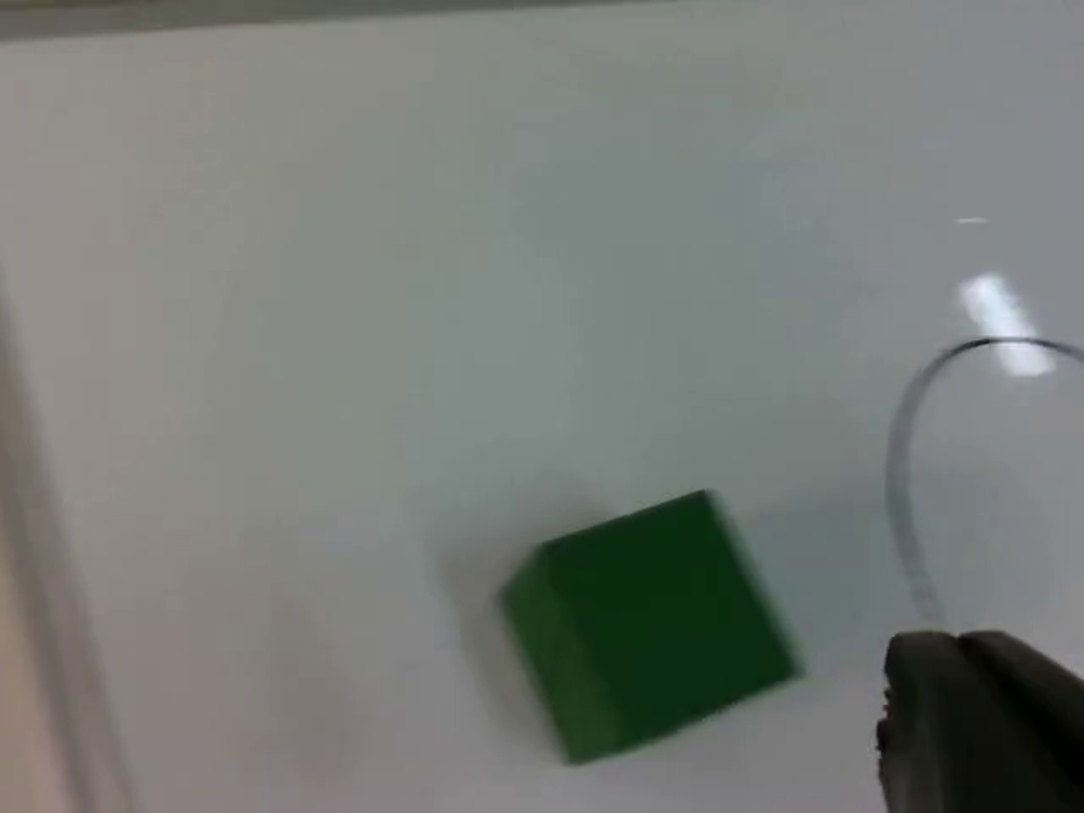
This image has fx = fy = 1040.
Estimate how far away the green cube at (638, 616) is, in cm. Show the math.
Physical size ~ 4.9 cm
Edges: (597, 525), (687, 724)
Apparent size = sqrt((687 - 597)**2 + (724 - 525)**2) = 218 px
Distance = focal length * physical size / apparent size = 1040 * 4.9 / 218 = 23.4 cm
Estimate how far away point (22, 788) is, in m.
0.238
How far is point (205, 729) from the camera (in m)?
0.253
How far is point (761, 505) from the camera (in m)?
0.324
